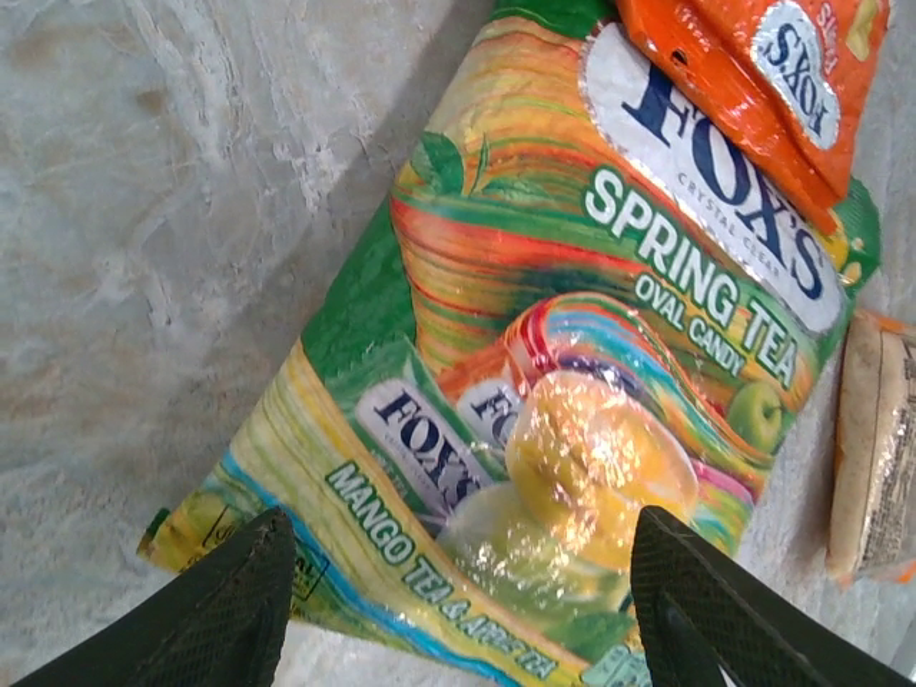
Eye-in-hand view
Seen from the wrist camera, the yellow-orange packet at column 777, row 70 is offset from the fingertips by 2.8 inches right.
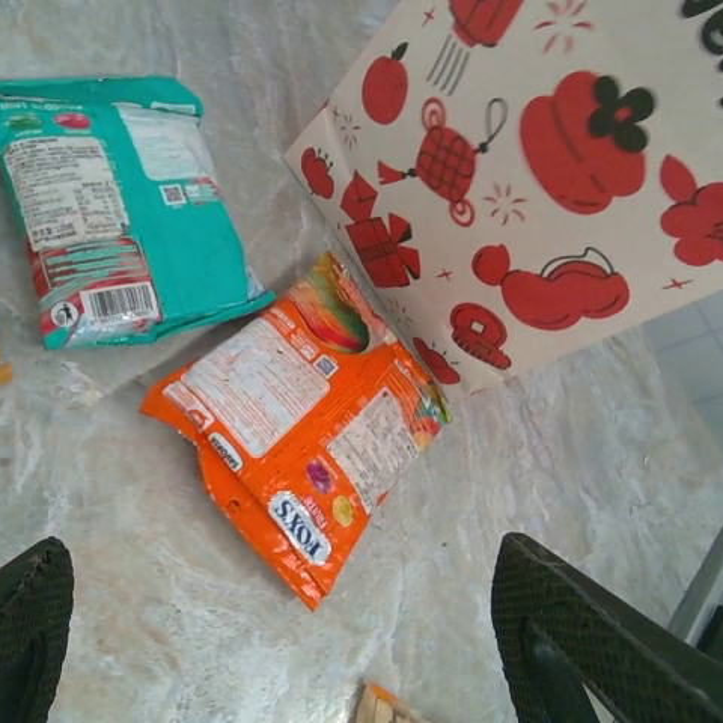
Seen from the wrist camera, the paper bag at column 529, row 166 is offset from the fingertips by 4.5 inches right.
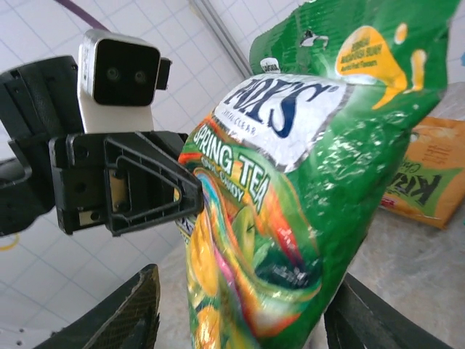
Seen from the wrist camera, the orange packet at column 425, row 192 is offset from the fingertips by 9.5 inches right.
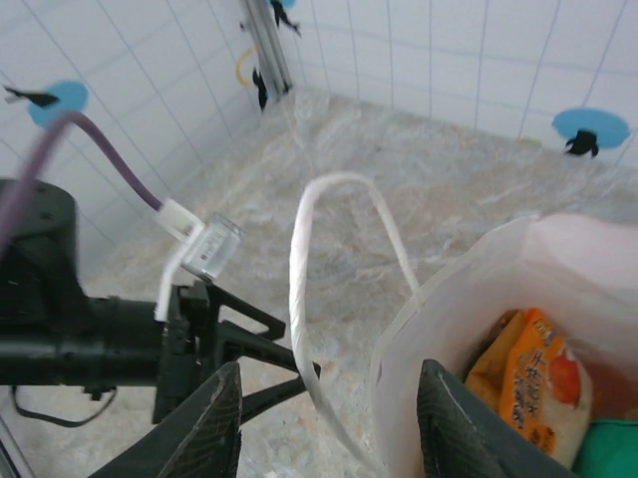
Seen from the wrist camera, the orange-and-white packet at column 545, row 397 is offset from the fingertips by 5.1 inches right.
